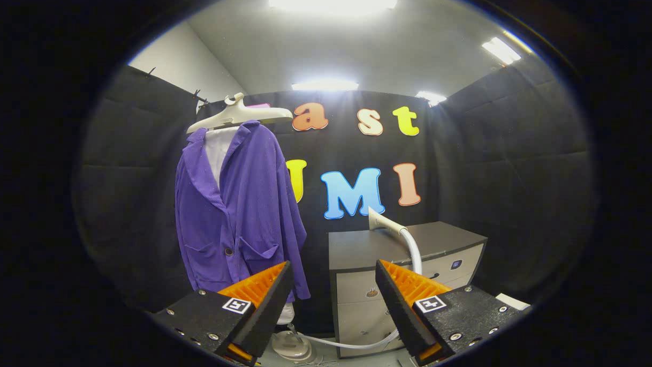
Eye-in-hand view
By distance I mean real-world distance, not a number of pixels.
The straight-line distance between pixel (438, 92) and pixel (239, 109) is 366.7 centimeters.
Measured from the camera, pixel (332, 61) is 210.5 centimeters away.
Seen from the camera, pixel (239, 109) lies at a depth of 46.4 centimeters.
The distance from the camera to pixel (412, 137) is 105.5 centimeters.
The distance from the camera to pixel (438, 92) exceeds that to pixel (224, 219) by 211.1 centimeters.
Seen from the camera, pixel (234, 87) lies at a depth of 239.3 centimeters.
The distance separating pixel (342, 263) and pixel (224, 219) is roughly 32.3 centimeters.
